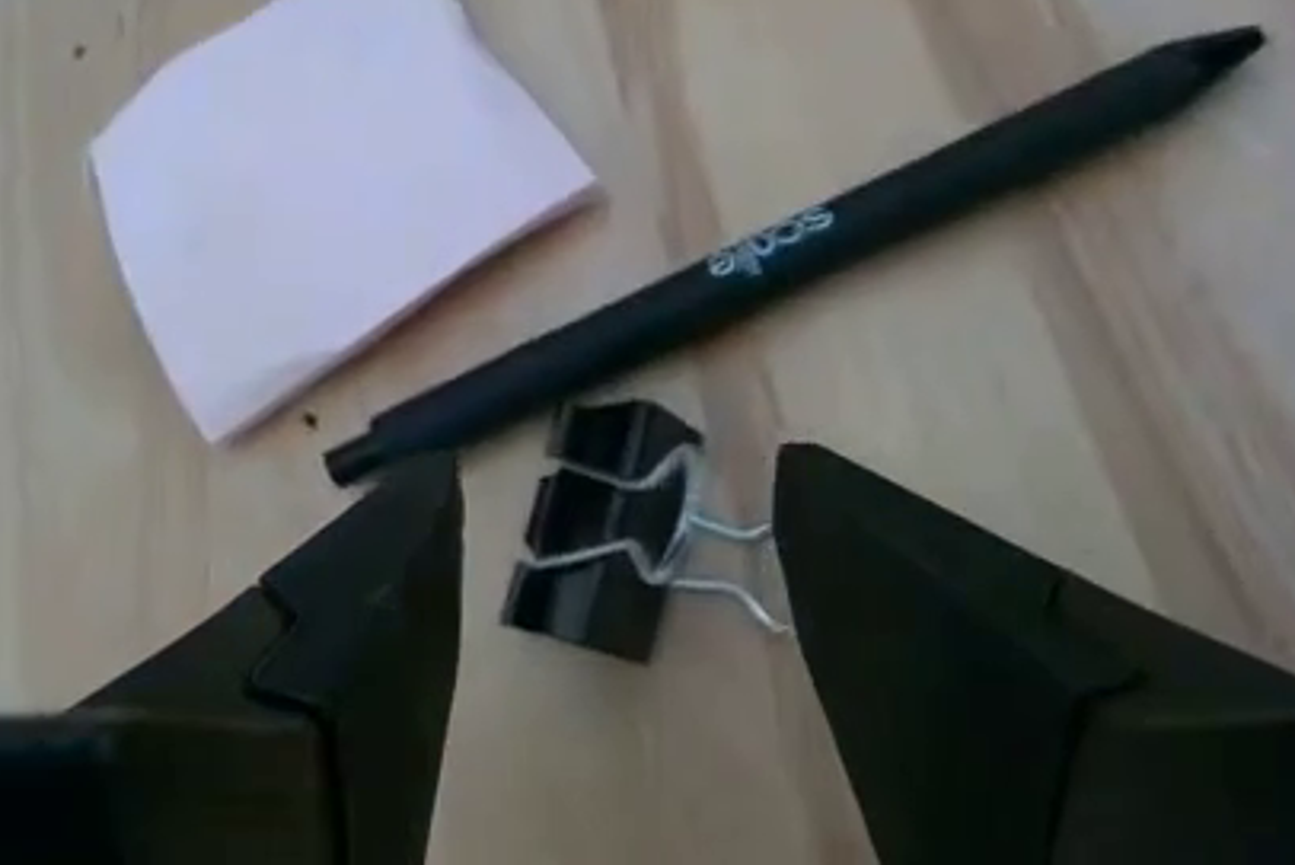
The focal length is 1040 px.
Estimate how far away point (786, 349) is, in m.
0.146
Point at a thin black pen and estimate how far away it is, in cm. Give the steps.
Pixel: (811, 240)
Edge pixels: (330, 471), (1265, 37)
Size in pixels = √((1265 − 330)² + (471 − 37)²) = 1031 px
Physical size ≈ 14.5 cm
Distance from the camera = focal length × physical size / size in pixels = 1040 × 14.5 / 1031 = 14.6 cm
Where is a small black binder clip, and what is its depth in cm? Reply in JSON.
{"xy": [591, 560], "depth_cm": 13.4}
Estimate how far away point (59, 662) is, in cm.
16.1
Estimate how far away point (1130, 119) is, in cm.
13.9
